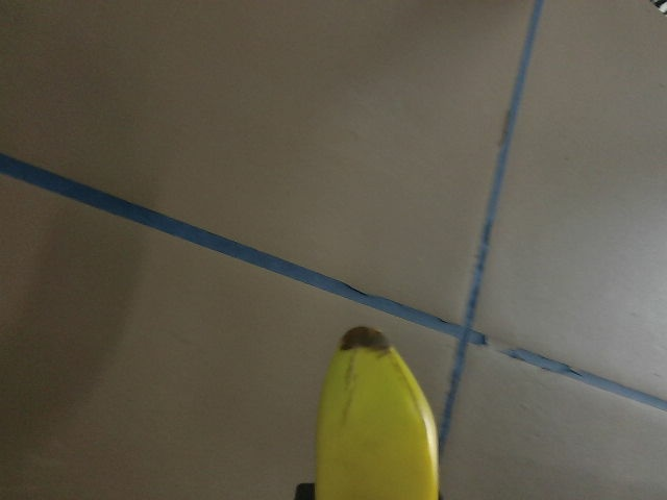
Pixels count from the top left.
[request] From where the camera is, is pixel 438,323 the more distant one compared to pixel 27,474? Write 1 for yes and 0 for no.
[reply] 1
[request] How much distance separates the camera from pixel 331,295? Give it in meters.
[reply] 0.319
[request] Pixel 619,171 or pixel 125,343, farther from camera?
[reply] pixel 619,171
